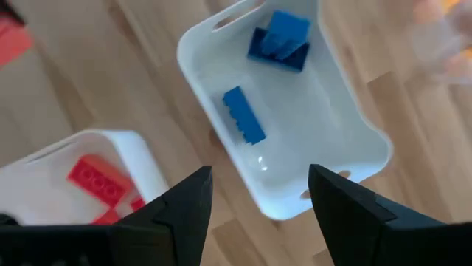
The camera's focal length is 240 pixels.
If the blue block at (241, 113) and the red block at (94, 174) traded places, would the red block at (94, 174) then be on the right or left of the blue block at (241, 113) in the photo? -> right
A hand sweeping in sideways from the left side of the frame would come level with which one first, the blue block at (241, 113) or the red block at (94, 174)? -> the red block
